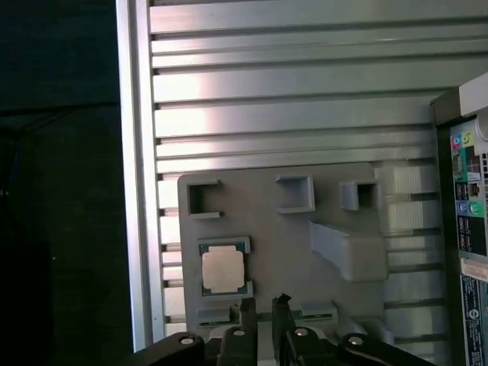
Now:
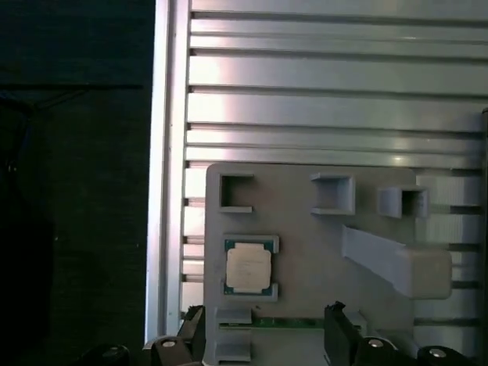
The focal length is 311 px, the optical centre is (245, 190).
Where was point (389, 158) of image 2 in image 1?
[350, 154]
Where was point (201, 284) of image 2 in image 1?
[181, 288]
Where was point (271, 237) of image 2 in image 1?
[242, 238]
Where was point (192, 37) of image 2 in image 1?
[154, 58]
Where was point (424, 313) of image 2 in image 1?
[394, 298]
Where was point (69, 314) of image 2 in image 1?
[72, 332]
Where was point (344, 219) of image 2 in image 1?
[310, 215]
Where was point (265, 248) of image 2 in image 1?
[237, 249]
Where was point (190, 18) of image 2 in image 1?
[150, 40]
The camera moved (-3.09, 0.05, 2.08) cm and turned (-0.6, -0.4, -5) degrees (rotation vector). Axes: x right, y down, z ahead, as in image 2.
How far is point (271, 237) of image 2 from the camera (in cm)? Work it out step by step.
Match in image 1: (242, 238)
Lens distortion: small
Corrected for the turn = (242, 238) rotated by (0.6, 0.4, 5) degrees = (240, 234)
Disparity in x = 240 - 271 = -31 px
Pixels from centre = 240 - 245 = -5 px
Depth = (focal length * move right - pixels from centre * move ahead) / disparity = (311 * (-3.09) - (-5) * 2.08) / (-31) = (-960.99 - (-10.4)) / (-31) = -950.59 / (-31) = 30.7 cm
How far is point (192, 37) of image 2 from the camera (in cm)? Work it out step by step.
Match in image 1: (154, 58)
Lens distortion: small
Corrected for the turn = (154, 58) rotated by (0.6, 0.4, 5) degrees = (168, 47)
Disparity in x = 168 - 192 = -24 px
Pixels from centre = 168 - 245 = -77 px
Depth = (focal length * move right - pixels from centre * move ahead) / disparity = (311 * (-3.09) - (-77) * 2.08) / (-24) = (-960.99 - (-160.16)) / (-24) = -800.83 / (-24) = 33.4 cm
